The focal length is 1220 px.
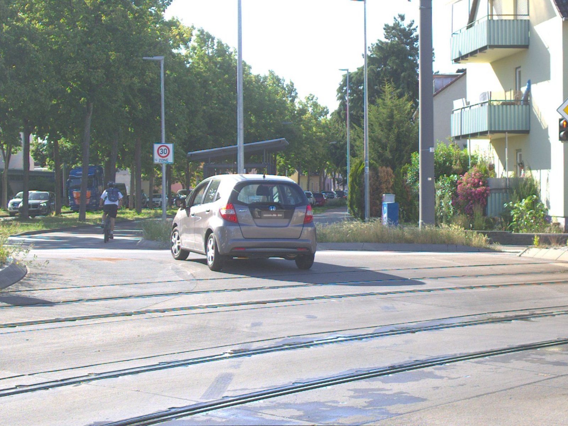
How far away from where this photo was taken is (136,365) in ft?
32.6

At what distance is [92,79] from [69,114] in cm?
359

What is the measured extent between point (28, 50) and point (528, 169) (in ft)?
65.6

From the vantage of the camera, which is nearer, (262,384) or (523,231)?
(262,384)

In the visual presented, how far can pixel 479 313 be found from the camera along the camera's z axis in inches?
540

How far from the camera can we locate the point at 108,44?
169 ft

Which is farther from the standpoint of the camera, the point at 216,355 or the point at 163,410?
the point at 216,355

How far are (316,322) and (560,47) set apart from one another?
2672 cm

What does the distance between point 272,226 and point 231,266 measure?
904 mm

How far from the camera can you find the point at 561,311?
1403 cm

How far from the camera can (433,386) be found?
9.17 m

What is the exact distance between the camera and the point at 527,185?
3932cm

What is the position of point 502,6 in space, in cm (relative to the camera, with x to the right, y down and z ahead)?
(788, -739, 4387)

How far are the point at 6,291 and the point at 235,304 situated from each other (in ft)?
10.2

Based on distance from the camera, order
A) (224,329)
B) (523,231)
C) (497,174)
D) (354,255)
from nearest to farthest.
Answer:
(224,329) → (354,255) → (523,231) → (497,174)

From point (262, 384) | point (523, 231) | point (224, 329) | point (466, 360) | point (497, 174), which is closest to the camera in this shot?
point (262, 384)

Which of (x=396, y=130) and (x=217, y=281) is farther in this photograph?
(x=396, y=130)

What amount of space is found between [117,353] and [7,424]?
3.01 m

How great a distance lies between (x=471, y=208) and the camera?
132ft

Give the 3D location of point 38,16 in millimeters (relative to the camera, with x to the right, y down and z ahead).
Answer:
(-11021, -8747, 54450)

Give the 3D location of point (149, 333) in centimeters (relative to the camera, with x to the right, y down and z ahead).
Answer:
(-132, 117, 1194)

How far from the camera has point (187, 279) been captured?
1787 cm

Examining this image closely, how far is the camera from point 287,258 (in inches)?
754
